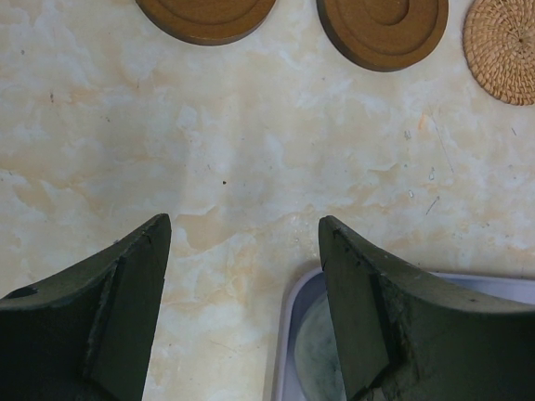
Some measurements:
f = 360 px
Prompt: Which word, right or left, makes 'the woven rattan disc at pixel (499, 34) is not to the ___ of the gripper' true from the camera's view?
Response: left

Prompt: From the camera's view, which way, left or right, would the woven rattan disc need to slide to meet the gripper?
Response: left

